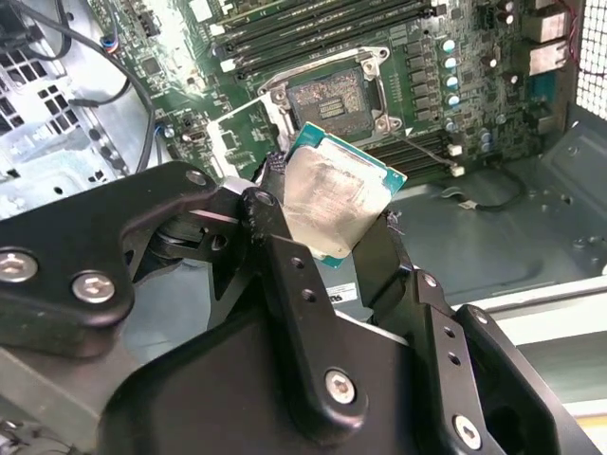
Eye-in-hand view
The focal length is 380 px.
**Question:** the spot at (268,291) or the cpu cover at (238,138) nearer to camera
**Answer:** spot at (268,291)

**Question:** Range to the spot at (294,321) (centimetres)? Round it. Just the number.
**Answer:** 7

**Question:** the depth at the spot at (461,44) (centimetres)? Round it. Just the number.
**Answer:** 27

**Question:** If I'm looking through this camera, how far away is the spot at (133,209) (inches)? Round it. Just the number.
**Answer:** 3

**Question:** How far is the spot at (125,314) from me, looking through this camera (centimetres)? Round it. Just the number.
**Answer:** 6

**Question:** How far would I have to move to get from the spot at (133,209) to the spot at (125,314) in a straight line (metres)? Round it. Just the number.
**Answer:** 0.03

